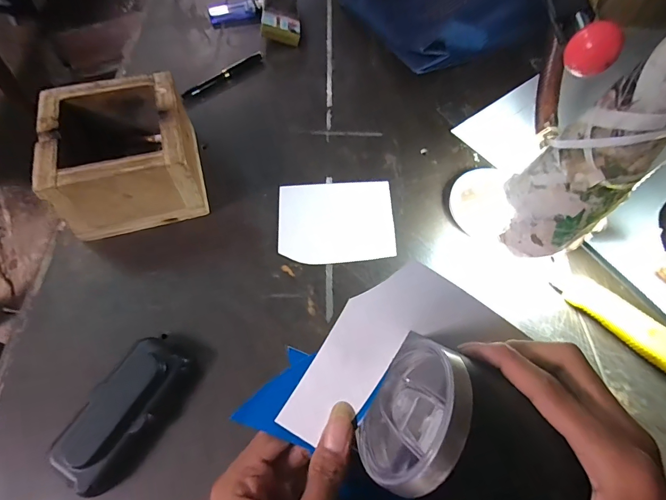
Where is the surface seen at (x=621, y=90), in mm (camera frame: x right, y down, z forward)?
(168, -93, 219)

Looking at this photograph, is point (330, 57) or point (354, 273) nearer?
point (354, 273)

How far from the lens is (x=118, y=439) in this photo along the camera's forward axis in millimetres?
267

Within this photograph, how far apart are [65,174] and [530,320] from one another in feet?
1.367

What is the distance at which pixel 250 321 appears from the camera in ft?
1.084

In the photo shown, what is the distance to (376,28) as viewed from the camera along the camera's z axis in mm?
528

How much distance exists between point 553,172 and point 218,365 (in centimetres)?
29.7

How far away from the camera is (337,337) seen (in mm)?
226

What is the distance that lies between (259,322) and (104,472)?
5.86 inches

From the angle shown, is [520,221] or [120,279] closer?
[520,221]

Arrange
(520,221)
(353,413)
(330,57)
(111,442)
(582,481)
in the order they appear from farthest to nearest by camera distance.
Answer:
1. (330,57)
2. (520,221)
3. (111,442)
4. (353,413)
5. (582,481)

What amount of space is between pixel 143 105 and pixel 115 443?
0.302 meters

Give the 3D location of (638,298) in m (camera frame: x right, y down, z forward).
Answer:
(0.288, 0.046, 0.356)

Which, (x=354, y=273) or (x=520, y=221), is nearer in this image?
(x=520, y=221)

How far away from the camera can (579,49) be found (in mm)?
216

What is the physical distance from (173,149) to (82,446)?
233mm

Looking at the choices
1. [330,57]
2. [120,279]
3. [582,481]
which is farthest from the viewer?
[330,57]

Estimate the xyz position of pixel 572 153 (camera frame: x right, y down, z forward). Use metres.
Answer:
(0.161, -0.064, 0.253)

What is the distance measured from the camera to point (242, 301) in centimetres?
33.8

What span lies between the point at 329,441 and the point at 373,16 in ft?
1.825

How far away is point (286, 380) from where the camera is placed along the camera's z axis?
232 mm

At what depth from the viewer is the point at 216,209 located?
39.0 centimetres

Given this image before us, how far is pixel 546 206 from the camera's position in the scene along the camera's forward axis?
0.286 metres
